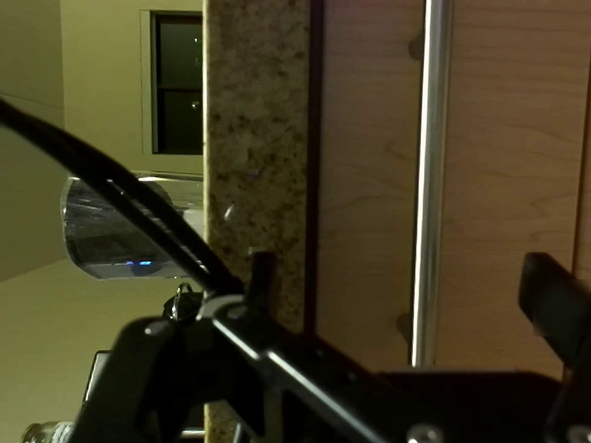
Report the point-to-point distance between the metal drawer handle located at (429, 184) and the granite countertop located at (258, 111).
approx. 7.2cm
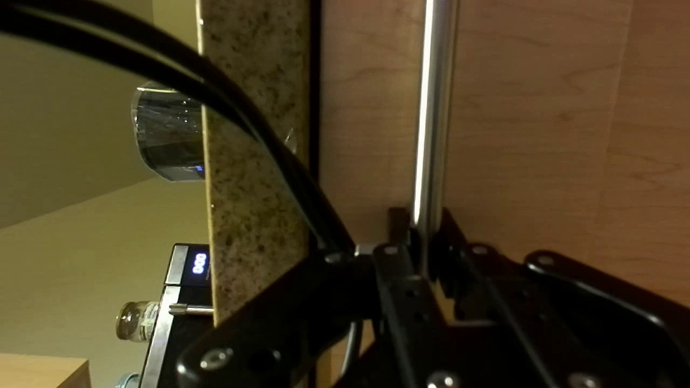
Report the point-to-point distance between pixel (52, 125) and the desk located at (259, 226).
approx. 377.2cm
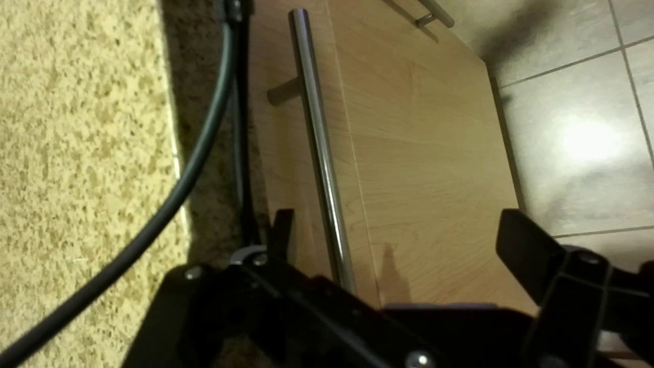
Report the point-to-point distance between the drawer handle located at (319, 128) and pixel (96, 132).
approx. 10.3cm
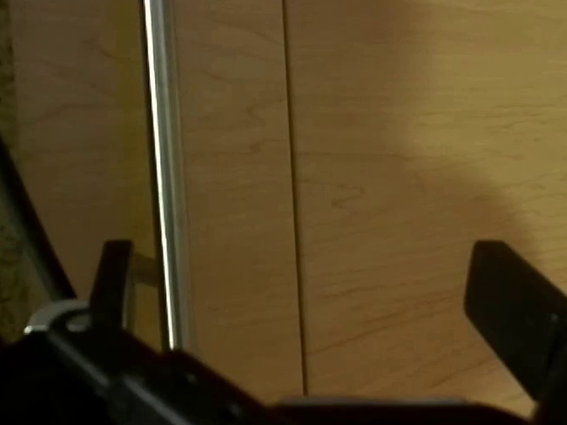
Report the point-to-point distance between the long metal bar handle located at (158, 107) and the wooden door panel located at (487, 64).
approx. 22.4cm
